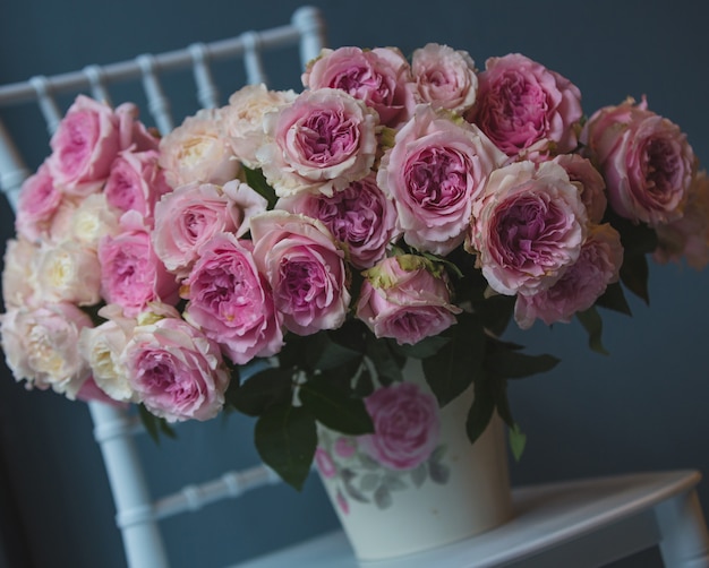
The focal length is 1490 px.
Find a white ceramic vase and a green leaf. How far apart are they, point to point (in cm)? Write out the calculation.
White ceramic vase: pixel (416, 473), depth ≈ 118.5 cm
Green leaf: pixel (456, 360), depth ≈ 110.7 cm
Offset in the image plane ≈ 9.8 cm
Depth offset = 118.5 − 110.7 = 7.8 cm
Straight-line distance = √(offset in the image plane² + depth offset²) = √(9.8² + 7.8²) = 12.5 cm
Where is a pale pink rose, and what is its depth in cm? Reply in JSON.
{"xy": [436, 178], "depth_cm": 101.7}
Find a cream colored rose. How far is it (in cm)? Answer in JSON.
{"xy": [250, 119], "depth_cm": 110.3}
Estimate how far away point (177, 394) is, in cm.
104.9
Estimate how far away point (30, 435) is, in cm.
159.0
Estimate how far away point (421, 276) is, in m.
1.019
